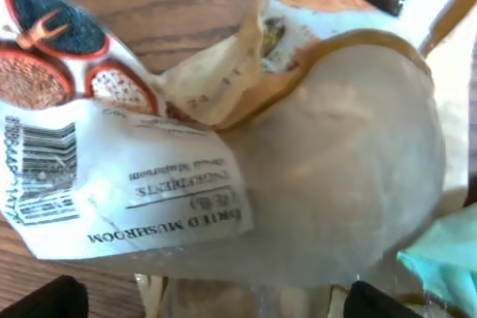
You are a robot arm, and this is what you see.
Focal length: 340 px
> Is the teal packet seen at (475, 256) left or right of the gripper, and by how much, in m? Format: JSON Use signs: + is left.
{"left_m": -0.071}
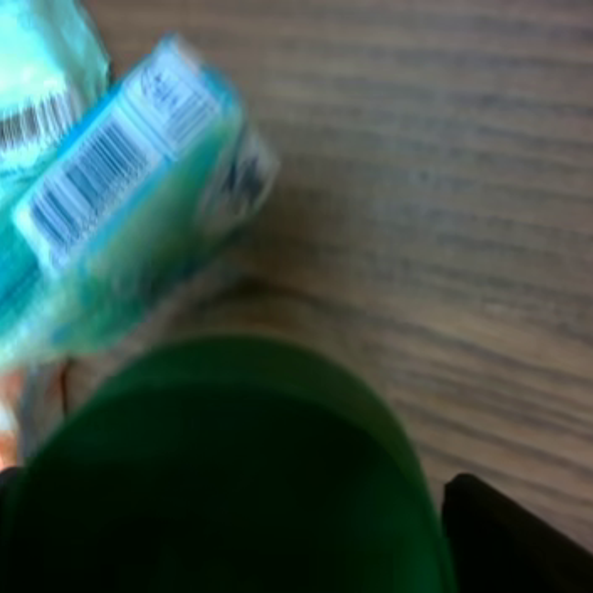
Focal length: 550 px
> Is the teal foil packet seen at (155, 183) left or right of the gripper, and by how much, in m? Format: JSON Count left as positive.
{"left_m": 0.018}
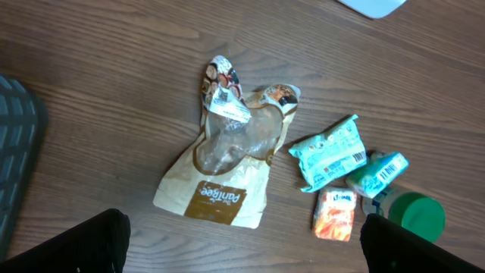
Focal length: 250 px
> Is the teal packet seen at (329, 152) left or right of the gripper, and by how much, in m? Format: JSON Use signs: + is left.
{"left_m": -0.122}
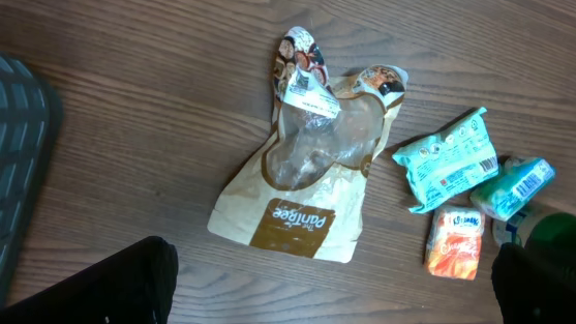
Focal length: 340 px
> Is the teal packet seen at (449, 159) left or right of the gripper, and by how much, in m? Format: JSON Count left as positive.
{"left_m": -0.123}
